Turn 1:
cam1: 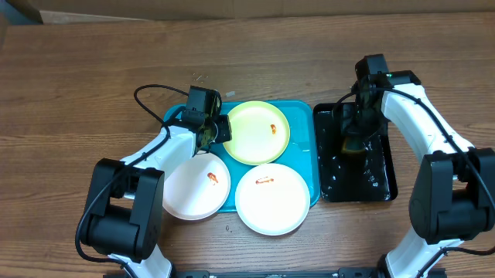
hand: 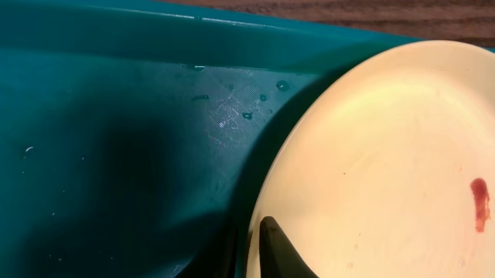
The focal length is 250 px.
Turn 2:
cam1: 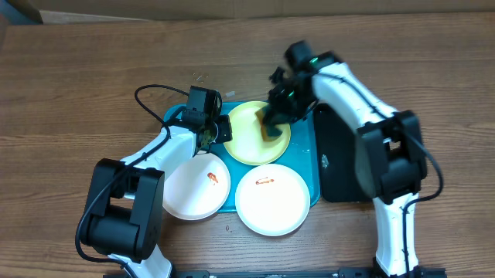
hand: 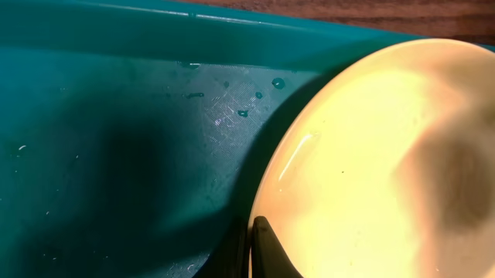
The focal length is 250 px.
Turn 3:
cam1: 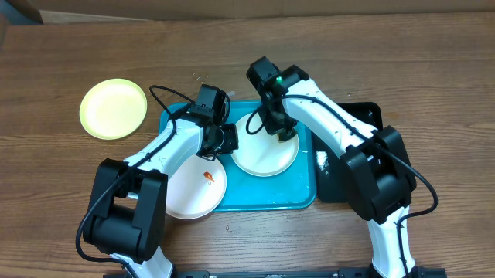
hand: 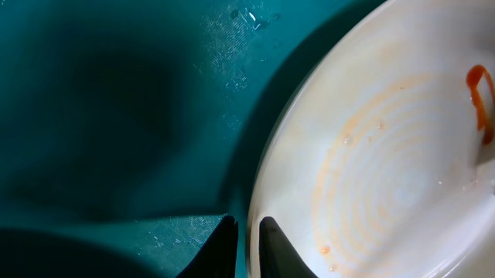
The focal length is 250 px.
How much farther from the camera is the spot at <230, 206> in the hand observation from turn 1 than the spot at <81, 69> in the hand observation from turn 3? 29 mm
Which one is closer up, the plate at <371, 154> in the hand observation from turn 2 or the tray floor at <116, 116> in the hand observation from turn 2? the tray floor
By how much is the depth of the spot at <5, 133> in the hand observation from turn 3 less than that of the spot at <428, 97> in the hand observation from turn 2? 47 mm
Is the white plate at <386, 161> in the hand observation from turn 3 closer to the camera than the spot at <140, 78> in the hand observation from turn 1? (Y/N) N
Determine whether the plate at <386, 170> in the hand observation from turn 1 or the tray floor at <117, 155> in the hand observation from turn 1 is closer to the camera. the tray floor
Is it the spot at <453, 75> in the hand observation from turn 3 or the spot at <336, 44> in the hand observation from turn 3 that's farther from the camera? the spot at <453, 75> in the hand observation from turn 3
